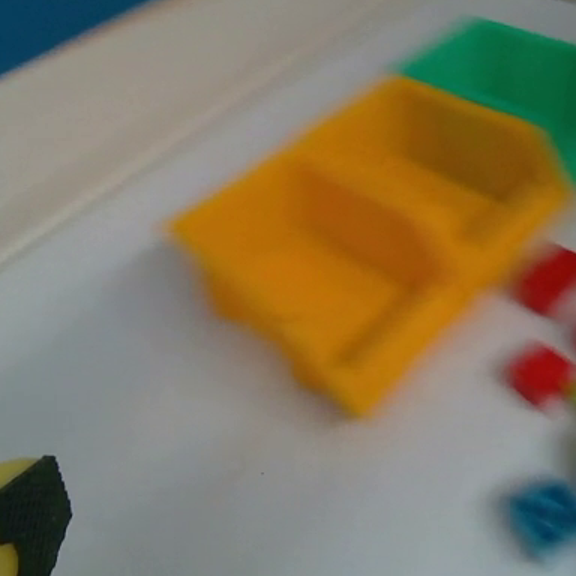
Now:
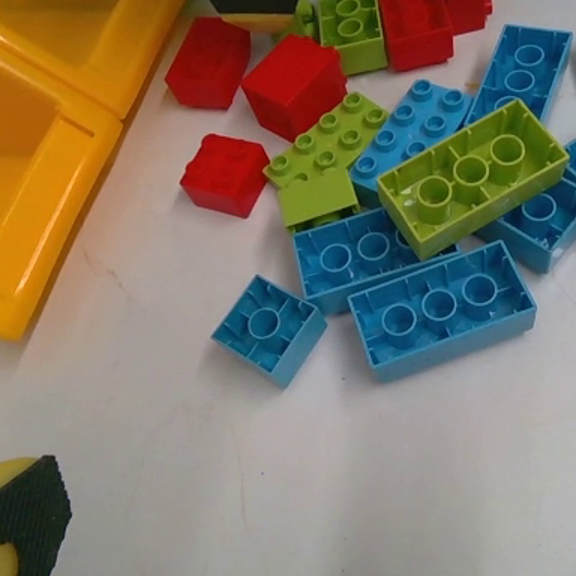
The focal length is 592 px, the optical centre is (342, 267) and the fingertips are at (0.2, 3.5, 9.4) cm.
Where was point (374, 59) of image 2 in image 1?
out of view
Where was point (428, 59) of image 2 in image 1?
out of view
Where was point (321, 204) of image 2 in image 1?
out of view
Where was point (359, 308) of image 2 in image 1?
out of view
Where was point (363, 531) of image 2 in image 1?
out of view
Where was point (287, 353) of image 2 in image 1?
[555, 543]
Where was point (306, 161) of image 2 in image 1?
out of view
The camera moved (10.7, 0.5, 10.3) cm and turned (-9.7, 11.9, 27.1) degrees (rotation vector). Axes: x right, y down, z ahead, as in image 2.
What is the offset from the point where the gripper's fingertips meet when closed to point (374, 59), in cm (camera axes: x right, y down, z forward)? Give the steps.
Match in image 1: out of view, so can't triangulate
Depth ≈ 30.2 cm
Right of the camera = (x − centre x) × depth / focal length = (374 − 342) × 30.2 / 592 = 1.6 cm
Down from the camera = (y − centre y) × depth / focal length = (59 − 267) × 30.2 / 592 = -10.6 cm
Offset = (right, down, depth) − fingertips = (1.6, -10.6, 30.2) − (0.2, 3.5, 9.4) = (1.4, -14.1, 20.8) cm
Between the fingers? no
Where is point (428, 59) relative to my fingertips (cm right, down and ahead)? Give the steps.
Match in image 1: out of view, so can't triangulate
Depth ≈ 30.1 cm
Right of the camera = (x − centre x) × depth / focal length = (428 − 342) × 30.1 / 592 = 4.4 cm
Down from the camera = (y − centre y) × depth / focal length = (59 − 267) × 30.1 / 592 = -10.6 cm
Offset = (right, down, depth) − fingertips = (4.4, -10.6, 30.1) − (0.2, 3.5, 9.4) = (4.2, -14.1, 20.7) cm
Between the fingers? no
